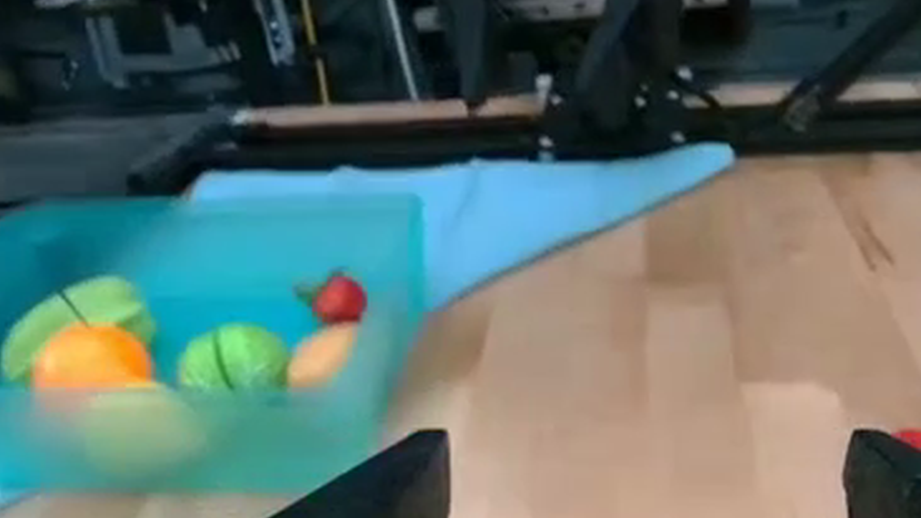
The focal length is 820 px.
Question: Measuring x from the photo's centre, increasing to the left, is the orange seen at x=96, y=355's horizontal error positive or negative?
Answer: positive

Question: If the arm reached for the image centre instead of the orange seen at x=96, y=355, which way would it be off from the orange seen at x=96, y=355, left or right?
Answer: right

